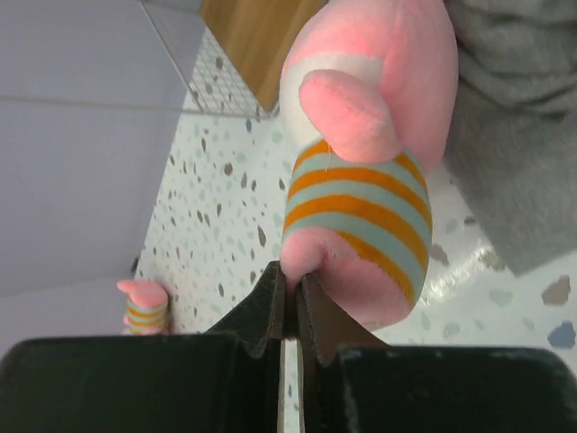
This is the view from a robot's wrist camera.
**Between the pink toy seen at (365,210) and the point at (293,411), what's the distance, in inches?**
14.8 inches

**I want to know how far the grey cloth seen at (521,132) is from the camera. Measure in inches.**
8.5 inches

**What's the as-the-crow-flies distance from the grey cloth seen at (521,132) to the point at (475,195), in inches?**
1.8 inches

**What's the depth to the point at (403,40), in inches?**
6.2 inches

**Depth of the point at (383,330) from the viewer, in inches?**
12.6 inches

**Which has the lower depth value, the pink toy seen at (365,210) or the point at (490,177)?**
the pink toy seen at (365,210)

**Of the point at (293,411) and the point at (357,100), which has the smaller depth?**
the point at (357,100)

**dist the point at (383,330) to the point at (299,23), in inches?**
10.8 inches

